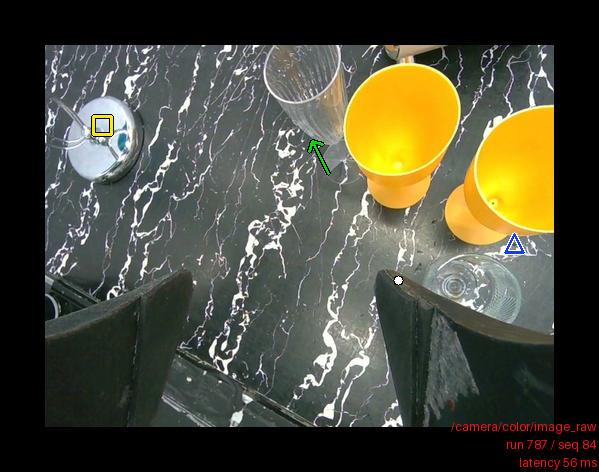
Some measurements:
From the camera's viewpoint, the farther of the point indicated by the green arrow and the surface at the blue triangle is the point indicated by the green arrow.
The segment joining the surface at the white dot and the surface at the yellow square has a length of 55.6 cm.
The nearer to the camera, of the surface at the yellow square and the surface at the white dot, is the surface at the white dot.
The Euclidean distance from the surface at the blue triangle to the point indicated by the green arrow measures 26.8 cm.
